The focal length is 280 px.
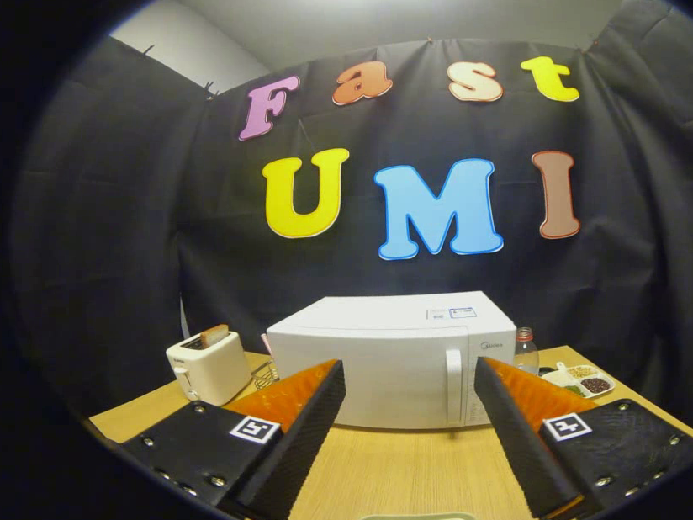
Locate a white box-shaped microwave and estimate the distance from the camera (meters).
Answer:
(380, 361), 0.367 meters

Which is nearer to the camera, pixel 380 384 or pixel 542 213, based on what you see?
pixel 380 384

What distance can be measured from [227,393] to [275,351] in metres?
0.280

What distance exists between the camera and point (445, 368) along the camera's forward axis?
1.116 ft

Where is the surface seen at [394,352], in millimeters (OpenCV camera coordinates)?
(61, 148, 359)

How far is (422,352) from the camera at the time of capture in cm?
34.7

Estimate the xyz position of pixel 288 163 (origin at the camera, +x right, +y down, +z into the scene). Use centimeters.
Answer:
(-20.6, -35.8, 85.6)

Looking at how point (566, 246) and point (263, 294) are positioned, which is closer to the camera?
point (566, 246)

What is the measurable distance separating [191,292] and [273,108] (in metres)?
0.855

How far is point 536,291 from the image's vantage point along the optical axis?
61.3 centimetres

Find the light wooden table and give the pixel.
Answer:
[405, 470]

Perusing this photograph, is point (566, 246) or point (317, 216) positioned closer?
point (566, 246)

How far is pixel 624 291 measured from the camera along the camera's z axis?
46.4cm

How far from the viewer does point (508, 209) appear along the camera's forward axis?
0.631m

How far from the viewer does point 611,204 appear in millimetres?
485

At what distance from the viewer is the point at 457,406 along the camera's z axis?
0.340m

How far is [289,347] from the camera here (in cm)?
41.4

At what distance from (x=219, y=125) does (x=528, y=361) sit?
4.436ft

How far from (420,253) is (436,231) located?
81mm

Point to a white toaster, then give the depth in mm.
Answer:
(208, 365), 501 mm
